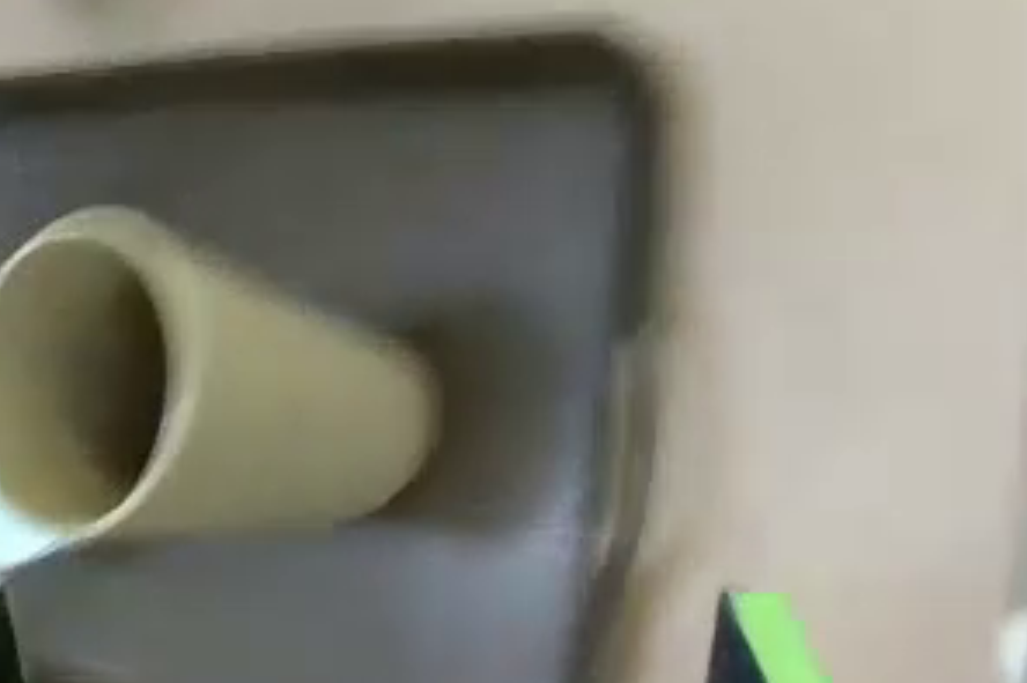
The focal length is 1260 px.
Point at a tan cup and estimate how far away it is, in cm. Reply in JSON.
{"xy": [213, 438], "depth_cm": 32.8}
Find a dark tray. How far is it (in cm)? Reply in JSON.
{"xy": [383, 667], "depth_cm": 45.2}
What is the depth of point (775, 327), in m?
0.402
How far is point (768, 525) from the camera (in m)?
0.392
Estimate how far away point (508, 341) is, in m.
0.449
